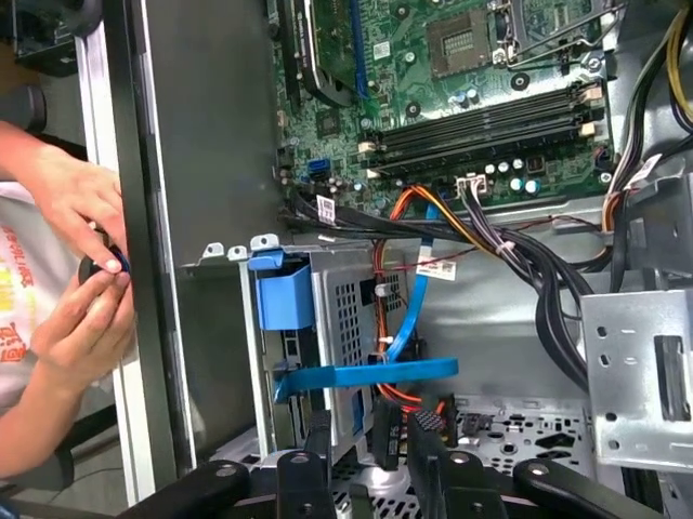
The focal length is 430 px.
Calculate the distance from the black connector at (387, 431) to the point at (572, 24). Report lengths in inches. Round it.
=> 10in
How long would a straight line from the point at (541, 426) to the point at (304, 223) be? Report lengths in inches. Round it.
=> 8in
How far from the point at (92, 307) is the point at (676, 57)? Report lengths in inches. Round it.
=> 20in
